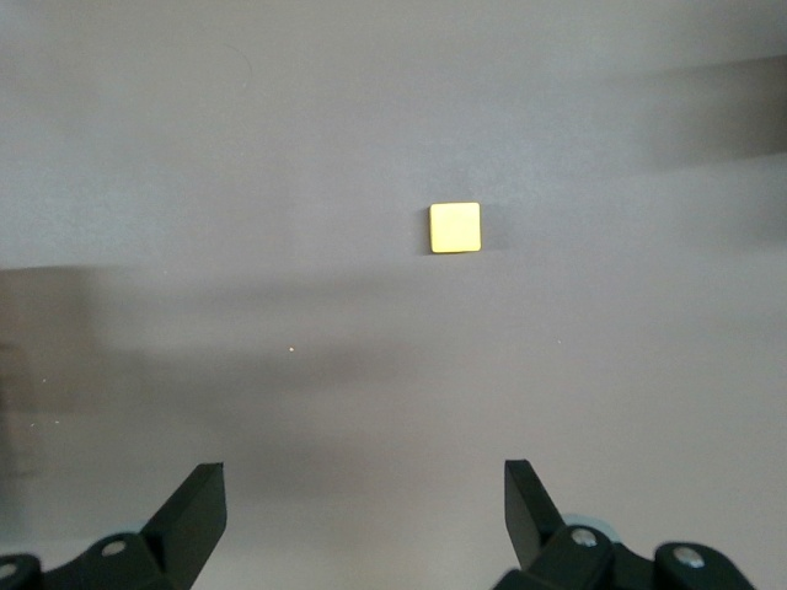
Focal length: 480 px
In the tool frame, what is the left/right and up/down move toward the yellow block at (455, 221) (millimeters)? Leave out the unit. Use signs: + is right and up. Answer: [74, 98]
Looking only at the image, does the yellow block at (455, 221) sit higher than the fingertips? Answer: yes
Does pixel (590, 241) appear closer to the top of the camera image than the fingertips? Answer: yes
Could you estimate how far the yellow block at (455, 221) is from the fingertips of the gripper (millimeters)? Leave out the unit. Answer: 353
